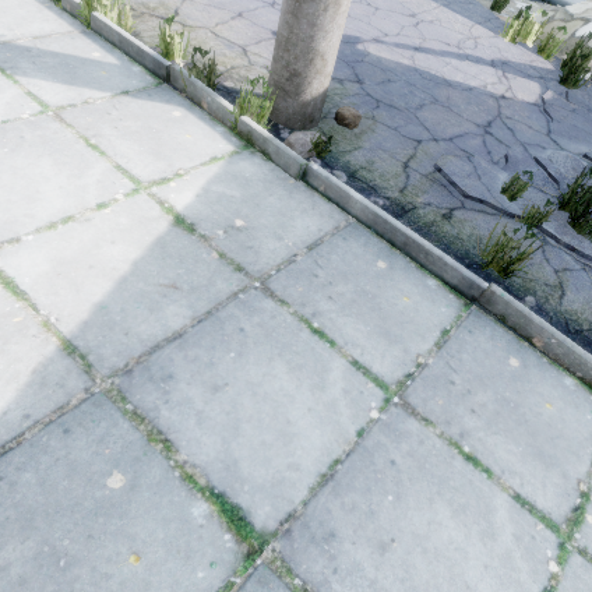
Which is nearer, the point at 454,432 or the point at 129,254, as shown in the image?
the point at 454,432

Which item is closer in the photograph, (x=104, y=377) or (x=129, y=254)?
(x=104, y=377)

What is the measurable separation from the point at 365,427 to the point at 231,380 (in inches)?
27.1

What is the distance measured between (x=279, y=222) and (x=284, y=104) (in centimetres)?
125

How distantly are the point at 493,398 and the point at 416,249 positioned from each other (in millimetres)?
1077

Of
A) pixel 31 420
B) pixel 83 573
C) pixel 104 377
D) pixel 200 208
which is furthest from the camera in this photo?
pixel 200 208

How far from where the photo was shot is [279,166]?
3401mm

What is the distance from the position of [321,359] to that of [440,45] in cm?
546

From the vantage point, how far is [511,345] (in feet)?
8.94

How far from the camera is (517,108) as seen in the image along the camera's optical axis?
5.28 metres

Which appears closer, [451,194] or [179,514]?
[179,514]

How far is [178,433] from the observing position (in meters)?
1.90

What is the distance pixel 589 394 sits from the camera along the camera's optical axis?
2604mm

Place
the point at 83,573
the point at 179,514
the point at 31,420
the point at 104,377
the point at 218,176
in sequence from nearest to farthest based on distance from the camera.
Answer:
the point at 83,573 → the point at 179,514 → the point at 31,420 → the point at 104,377 → the point at 218,176

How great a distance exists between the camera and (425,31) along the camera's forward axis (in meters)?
6.31

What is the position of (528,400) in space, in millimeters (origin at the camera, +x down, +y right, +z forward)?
(591, 1305, 2469)

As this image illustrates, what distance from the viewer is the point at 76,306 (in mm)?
2213

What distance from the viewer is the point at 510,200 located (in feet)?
12.4

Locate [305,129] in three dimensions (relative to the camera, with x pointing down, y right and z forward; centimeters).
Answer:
(-138, 8, 386)

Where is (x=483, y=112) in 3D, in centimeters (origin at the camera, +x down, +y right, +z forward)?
(-195, 202, 498)

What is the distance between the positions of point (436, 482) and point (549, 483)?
62 cm

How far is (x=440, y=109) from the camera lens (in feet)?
15.6

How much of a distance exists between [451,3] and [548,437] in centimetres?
761
